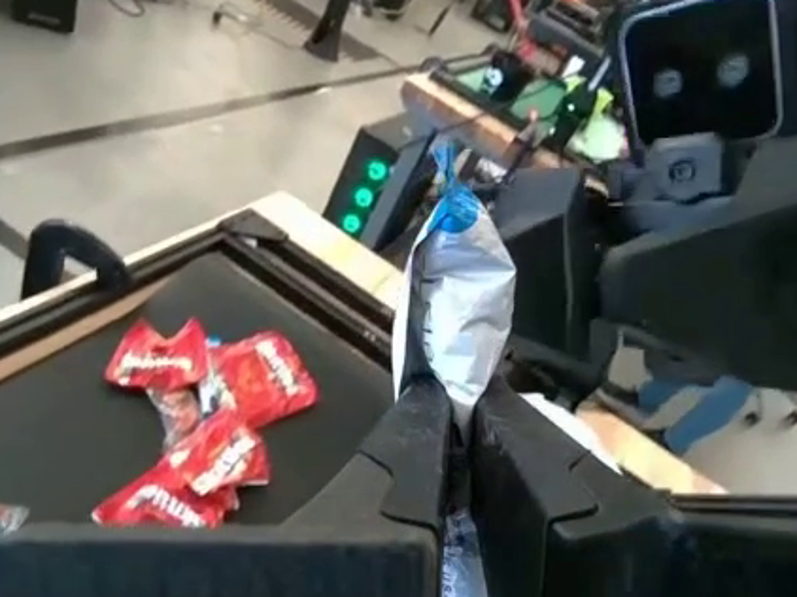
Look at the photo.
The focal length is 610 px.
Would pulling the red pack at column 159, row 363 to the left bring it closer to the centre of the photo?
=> no
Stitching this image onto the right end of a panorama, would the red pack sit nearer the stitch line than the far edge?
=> yes
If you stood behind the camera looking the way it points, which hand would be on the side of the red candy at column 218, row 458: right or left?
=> left
